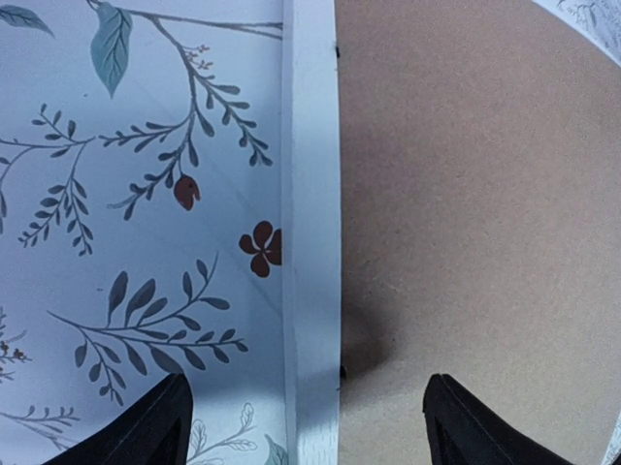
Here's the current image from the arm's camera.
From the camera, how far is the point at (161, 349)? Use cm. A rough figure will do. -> 10
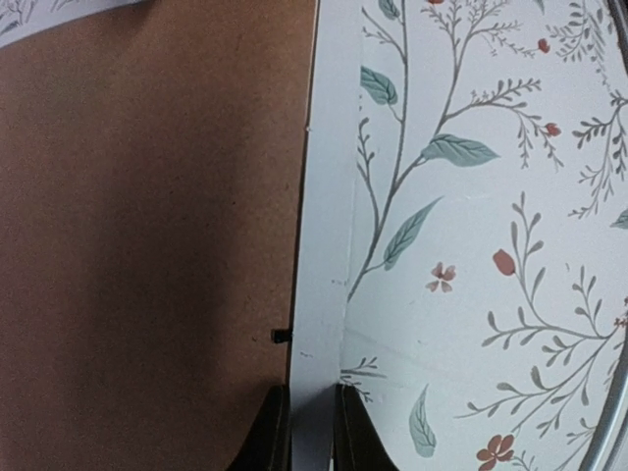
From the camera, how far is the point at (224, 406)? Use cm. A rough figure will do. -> 10
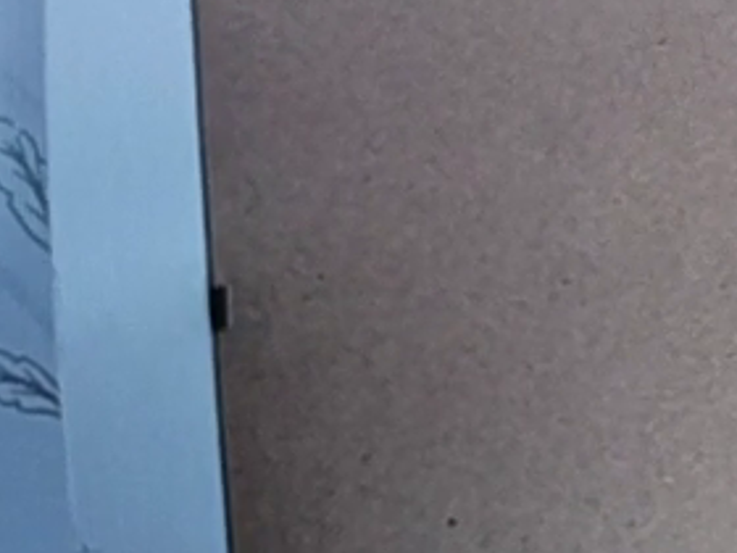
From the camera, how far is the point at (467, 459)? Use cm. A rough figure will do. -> 10
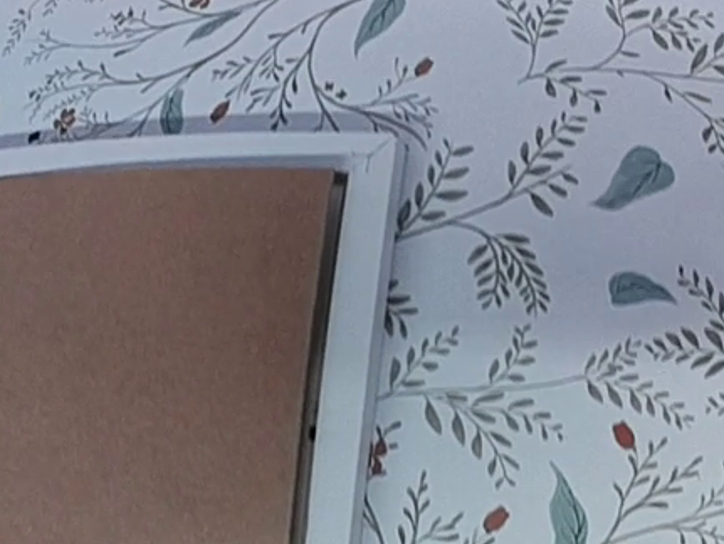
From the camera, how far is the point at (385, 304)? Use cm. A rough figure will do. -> 19
